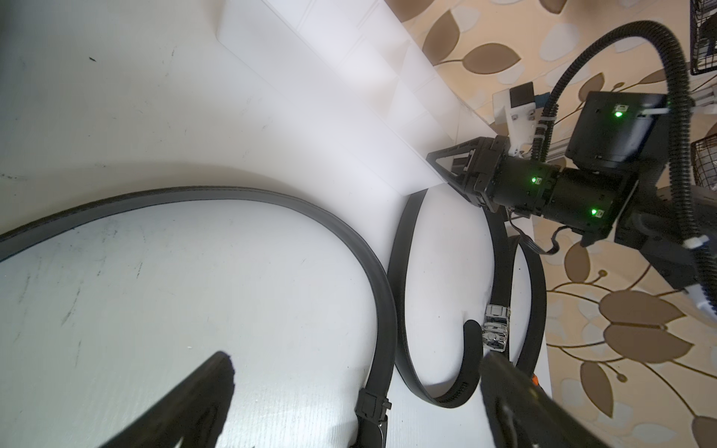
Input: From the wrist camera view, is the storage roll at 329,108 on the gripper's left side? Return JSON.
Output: {"value": true}
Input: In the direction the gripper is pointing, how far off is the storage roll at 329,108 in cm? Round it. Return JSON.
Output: {"value_cm": 25}
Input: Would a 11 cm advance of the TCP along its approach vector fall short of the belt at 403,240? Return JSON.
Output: {"value": true}
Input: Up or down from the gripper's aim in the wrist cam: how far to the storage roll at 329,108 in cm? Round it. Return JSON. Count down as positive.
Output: {"down_cm": -7}
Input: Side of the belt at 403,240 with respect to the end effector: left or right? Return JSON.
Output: {"value": "right"}
